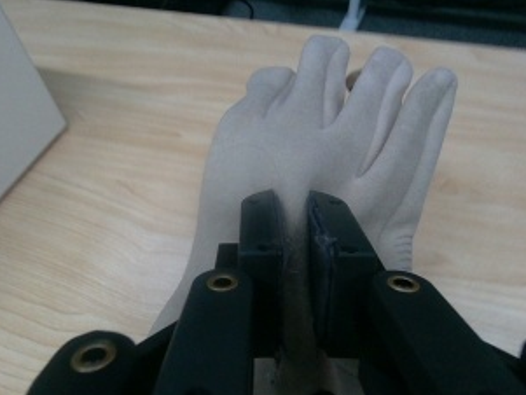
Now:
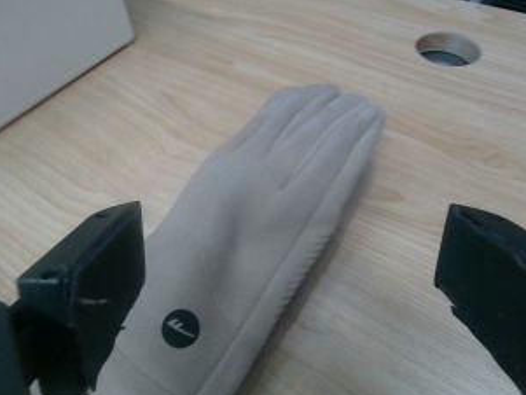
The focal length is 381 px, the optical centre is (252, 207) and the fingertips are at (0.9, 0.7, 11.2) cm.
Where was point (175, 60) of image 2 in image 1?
[118, 142]
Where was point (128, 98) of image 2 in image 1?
[81, 196]
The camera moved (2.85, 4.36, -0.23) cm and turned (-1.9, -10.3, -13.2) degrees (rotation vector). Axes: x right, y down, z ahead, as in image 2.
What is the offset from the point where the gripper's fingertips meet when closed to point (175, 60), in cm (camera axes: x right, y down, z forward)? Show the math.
Match in image 1: (118, 142)
Lens distortion: small
Corrected for the turn = (118, 142) rotated by (1.9, 10.3, 13.2) degrees = (209, 112)
Shift in y = 112 - 60 = 52 px
Pixels from centre = 112 - 207 = -95 px
Depth = (focal length × move down - pixels from centre × move ahead) / shift = (381 × 4.36 - (-95) × (-0.23)) / 52 = (1661.16 - 21.85) / 52 = 1639.31 / 52 = 31.5 cm
Right of the camera = (x - centre x) × depth / focal length = (175 - 252) × 31.5 / 381 = -6.4 cm
Down from the camera = (y - centre y) × depth / focal length = (60 - 207) × 31.5 / 381 = -12.2 cm
From the fingertips = (right, down, depth) - fingertips = (-6.4, -12.2, 31.5) - (0.9, 0.7, 11.2) = (-7.3, -12.9, 20.3) cm
Between the fingers? no
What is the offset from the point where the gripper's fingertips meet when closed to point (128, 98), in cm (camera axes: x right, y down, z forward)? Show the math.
Match in image 1: (81, 196)
Lens distortion: small
Corrected for the turn = (81, 196) rotated by (1.9, 10.3, 13.2) degrees = (165, 155)
Shift in y = 155 - 98 = 57 px
Pixels from centre = 155 - 207 = -52 px
Depth = (focal length × move down - pixels from centre × move ahead) / shift = (381 × 4.36 - (-52) × (-0.23)) / 57 = (1661.16 - 11.96) / 57 = 1649.2 / 57 = 28.9 cm
Right of the camera = (x - centre x) × depth / focal length = (128 - 252) × 28.9 / 381 = -9.4 cm
Down from the camera = (y - centre y) × depth / focal length = (98 - 207) × 28.9 / 381 = -8.3 cm
From the fingertips = (right, down, depth) - fingertips = (-9.4, -8.3, 28.9) - (0.9, 0.7, 11.2) = (-10.3, -9.0, 17.7) cm
Between the fingers? no
